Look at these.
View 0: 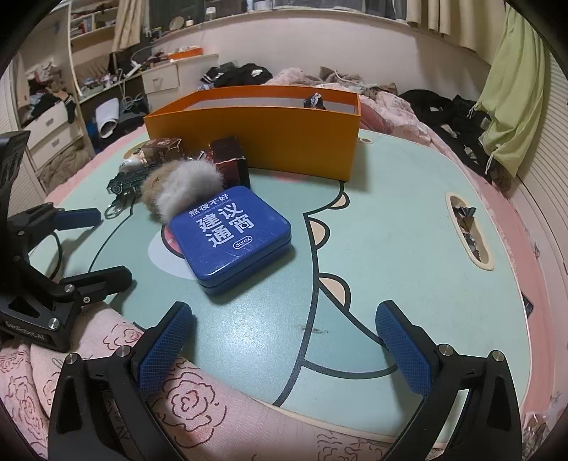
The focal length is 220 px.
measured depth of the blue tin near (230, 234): 12.2 cm
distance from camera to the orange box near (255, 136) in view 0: 18.0 cm
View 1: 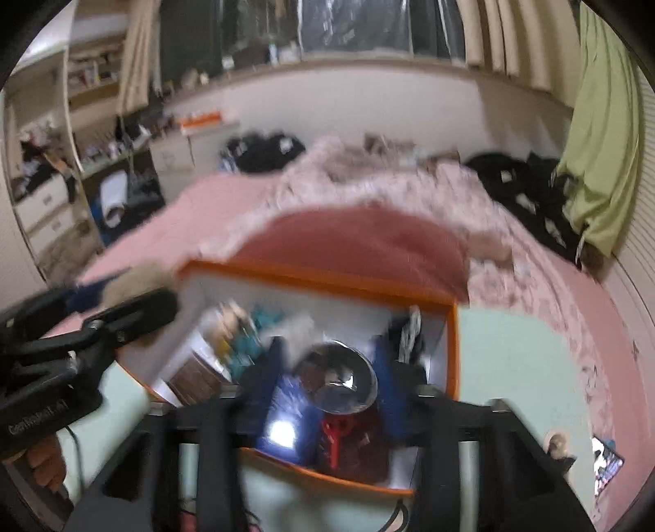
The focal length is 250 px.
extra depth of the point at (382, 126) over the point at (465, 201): 39.8 cm
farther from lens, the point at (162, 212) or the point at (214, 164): the point at (214, 164)
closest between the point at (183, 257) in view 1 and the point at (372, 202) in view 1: the point at (372, 202) in view 1
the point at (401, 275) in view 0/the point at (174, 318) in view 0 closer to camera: the point at (174, 318) in view 0
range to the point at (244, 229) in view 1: 63.2 cm
